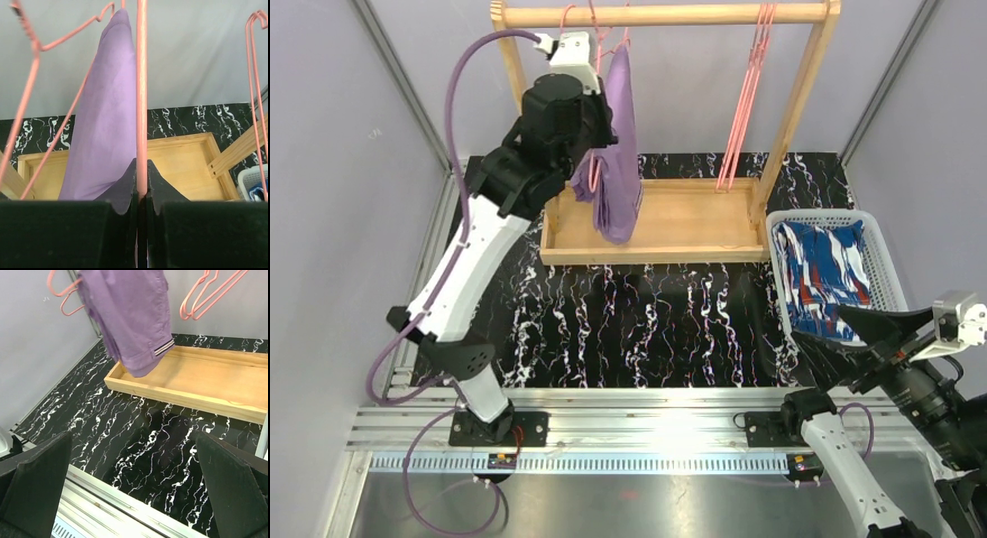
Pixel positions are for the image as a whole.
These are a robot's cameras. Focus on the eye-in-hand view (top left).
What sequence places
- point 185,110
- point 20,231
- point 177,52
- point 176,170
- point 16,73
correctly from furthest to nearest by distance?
1. point 185,110
2. point 176,170
3. point 177,52
4. point 16,73
5. point 20,231

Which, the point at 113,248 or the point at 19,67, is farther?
the point at 19,67

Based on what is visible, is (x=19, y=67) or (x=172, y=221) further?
(x=19, y=67)

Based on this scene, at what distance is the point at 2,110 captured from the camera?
2.089 feet

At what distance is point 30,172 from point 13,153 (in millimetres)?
82

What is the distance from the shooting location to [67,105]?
678 millimetres

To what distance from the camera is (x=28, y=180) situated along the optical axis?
0.58 meters

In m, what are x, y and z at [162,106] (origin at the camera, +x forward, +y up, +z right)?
(0.787, 0.098, 0.103)

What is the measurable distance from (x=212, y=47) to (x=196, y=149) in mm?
316

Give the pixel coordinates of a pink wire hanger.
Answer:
(142, 84)

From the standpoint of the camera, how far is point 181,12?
475 mm

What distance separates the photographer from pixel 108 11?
1.448 ft

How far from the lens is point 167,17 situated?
478 mm

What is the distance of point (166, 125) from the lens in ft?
2.46

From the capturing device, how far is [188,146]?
708mm

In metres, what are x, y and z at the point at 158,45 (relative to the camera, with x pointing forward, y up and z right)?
(0.541, 0.221, 0.061)

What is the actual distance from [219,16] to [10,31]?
0.45m

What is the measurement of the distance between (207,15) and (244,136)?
11.81 inches
